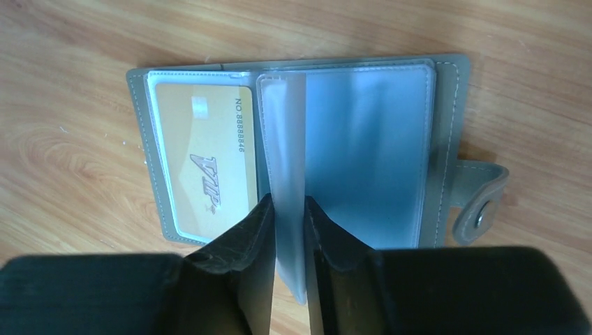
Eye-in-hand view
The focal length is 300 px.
Placing a thin print of this photo face down on a lightbox and looking down through the paper, which side would the tan credit card near x=204, y=111 appear on: right or left?
Answer:
right
Left or right: which direction should I push the tan credit card near x=204, y=111 to close its gap with the photo's centre line?
Answer:
right
